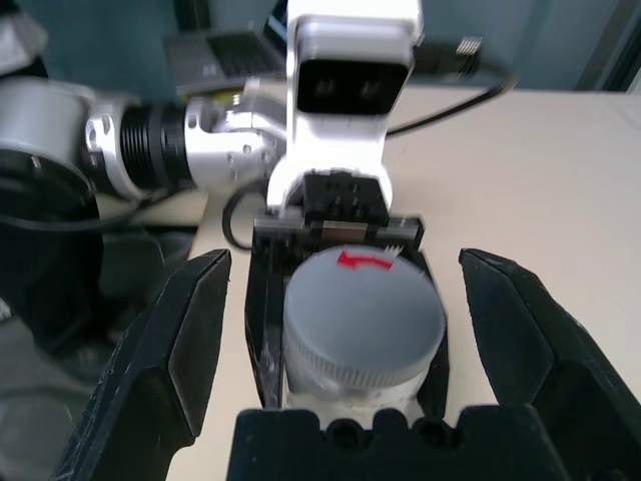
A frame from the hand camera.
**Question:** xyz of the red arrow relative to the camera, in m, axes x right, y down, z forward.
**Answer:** 0.012, 0.007, 0.139

